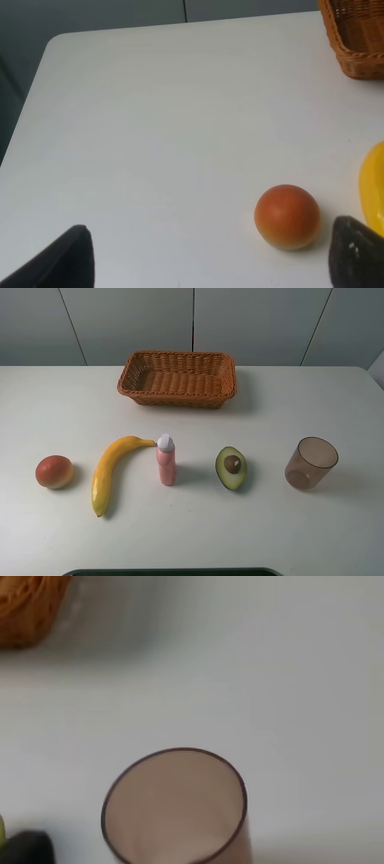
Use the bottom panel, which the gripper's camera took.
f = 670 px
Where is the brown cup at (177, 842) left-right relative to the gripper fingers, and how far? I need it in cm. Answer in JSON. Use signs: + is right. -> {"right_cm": -7.3}
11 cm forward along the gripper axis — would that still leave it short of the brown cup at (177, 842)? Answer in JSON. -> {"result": true}
